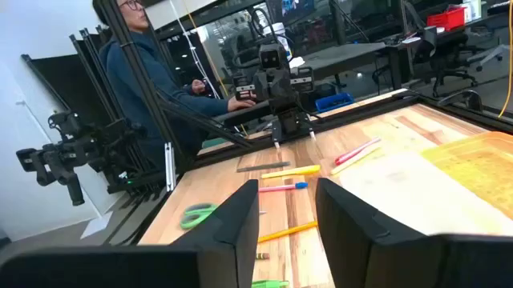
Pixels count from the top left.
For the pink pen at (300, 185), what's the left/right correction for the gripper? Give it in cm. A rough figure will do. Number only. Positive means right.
7
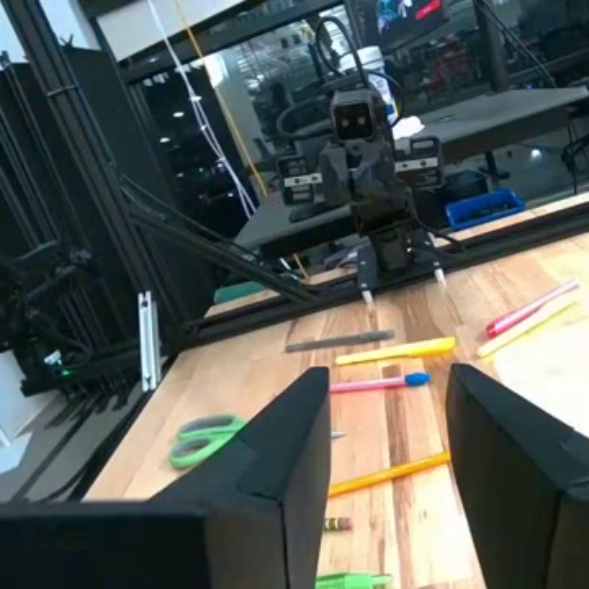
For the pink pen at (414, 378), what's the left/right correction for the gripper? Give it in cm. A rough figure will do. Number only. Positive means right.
7
